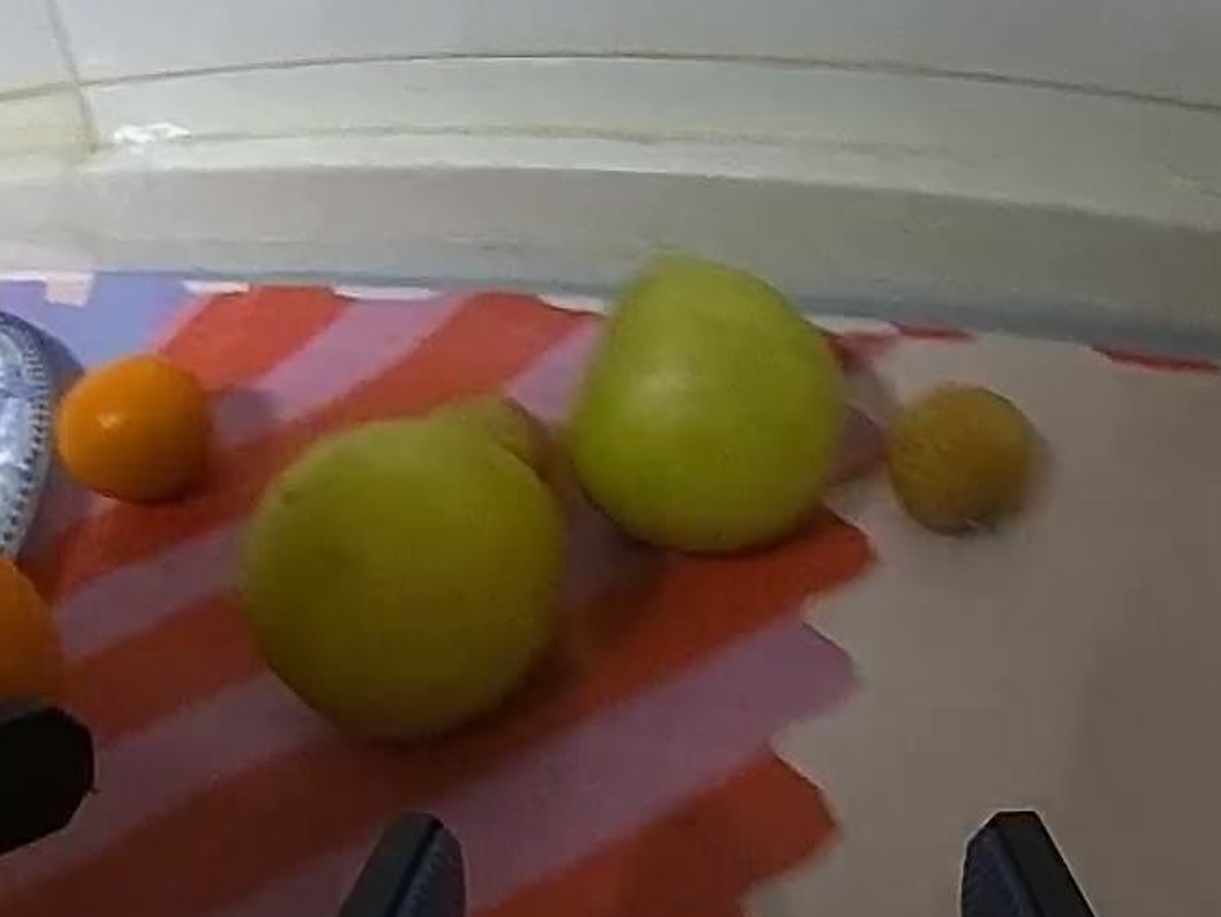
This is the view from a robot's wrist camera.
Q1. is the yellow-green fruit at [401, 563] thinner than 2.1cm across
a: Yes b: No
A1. b: No

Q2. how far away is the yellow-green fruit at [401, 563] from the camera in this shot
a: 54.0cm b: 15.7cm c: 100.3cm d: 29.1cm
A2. b: 15.7cm

